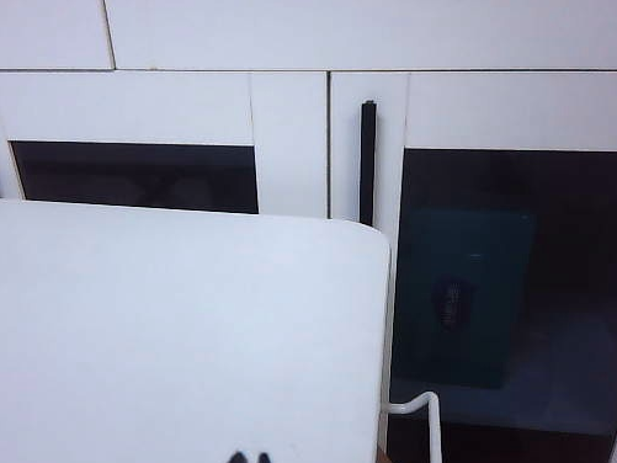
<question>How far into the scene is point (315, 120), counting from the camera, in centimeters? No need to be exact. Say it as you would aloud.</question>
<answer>Fifty-three centimetres</answer>
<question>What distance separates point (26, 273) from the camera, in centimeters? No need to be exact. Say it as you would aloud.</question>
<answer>Forty-one centimetres</answer>
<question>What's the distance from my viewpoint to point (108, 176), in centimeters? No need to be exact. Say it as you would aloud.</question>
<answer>Fifty-eight centimetres</answer>
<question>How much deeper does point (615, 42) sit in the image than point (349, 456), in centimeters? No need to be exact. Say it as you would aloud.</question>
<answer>Twenty-one centimetres</answer>
